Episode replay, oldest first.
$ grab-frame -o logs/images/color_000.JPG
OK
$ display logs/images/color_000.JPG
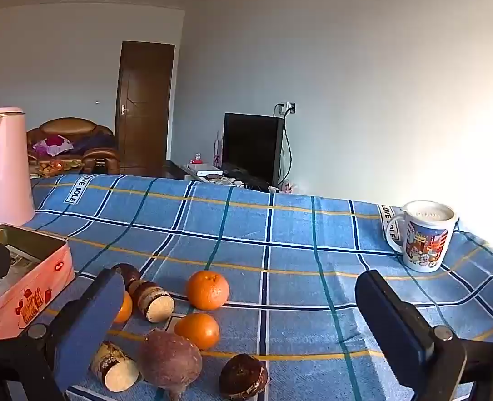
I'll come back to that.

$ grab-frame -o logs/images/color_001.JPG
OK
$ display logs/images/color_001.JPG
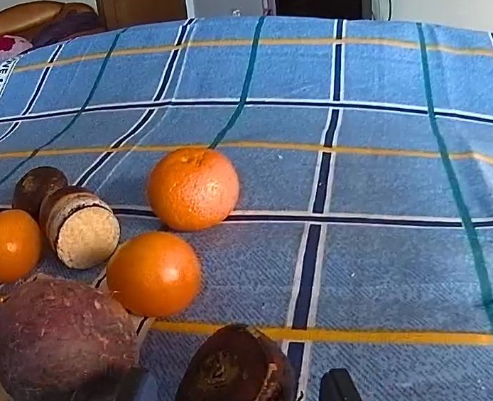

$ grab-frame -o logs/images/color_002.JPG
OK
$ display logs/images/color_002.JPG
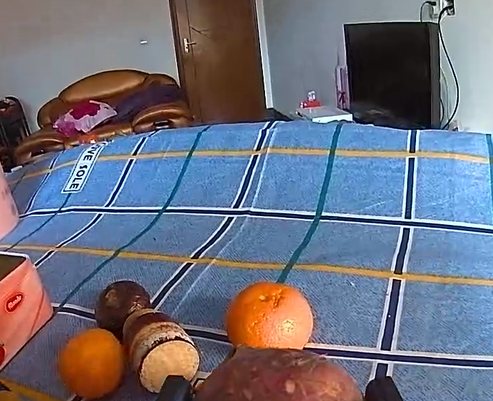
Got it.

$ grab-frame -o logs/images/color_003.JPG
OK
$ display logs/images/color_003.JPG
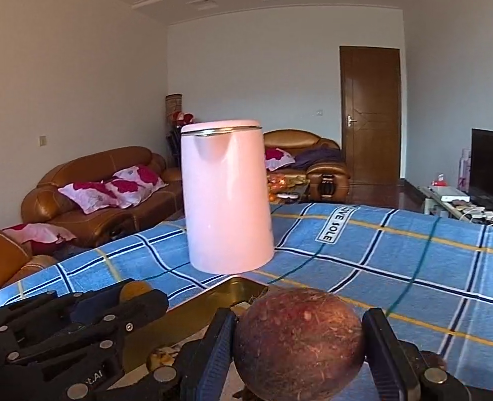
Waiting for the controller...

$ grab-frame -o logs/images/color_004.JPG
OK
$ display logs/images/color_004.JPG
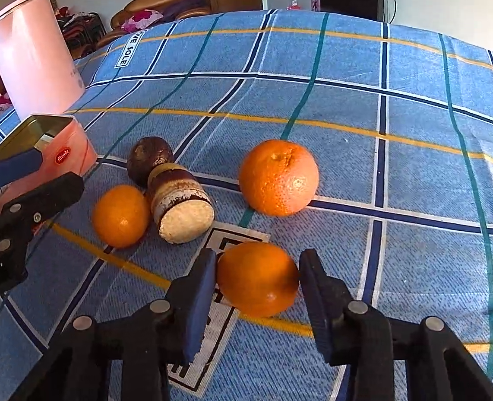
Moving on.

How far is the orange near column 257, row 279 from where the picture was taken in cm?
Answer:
10.7
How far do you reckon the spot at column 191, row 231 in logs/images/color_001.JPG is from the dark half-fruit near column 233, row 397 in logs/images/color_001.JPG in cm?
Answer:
11.7
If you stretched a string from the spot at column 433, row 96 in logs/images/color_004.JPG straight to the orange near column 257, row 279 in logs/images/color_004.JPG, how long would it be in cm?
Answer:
26.2
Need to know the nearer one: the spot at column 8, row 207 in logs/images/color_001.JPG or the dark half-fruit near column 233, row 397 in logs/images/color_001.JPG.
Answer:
dark half-fruit near column 233, row 397 in logs/images/color_001.JPG
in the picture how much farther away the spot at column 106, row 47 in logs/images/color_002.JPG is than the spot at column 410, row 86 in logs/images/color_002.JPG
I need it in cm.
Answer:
237.3
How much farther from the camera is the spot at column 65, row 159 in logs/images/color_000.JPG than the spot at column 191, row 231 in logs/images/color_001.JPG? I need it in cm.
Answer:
249.0
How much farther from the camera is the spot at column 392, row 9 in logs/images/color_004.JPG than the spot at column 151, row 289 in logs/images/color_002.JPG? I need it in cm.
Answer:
75.3
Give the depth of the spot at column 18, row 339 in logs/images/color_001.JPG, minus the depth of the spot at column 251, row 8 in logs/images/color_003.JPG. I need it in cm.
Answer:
-380.7
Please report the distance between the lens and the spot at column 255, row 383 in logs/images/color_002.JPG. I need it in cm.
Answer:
9.8
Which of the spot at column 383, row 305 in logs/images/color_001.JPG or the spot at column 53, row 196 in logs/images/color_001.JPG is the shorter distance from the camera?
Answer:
spot at column 383, row 305 in logs/images/color_001.JPG
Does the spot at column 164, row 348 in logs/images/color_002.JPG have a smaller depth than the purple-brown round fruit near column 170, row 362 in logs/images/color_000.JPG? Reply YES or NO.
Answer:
NO.
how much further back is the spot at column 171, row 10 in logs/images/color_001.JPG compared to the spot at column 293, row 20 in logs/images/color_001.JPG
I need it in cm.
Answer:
379.4
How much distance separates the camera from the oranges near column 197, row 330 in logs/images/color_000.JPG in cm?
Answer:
22.2
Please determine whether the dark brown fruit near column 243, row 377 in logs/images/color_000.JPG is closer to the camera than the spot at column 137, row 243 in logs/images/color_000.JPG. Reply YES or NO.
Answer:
YES.
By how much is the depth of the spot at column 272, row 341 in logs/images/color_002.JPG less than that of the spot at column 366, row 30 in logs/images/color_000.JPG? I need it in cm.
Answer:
97.3
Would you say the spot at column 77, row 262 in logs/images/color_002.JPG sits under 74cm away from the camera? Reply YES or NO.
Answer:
YES.
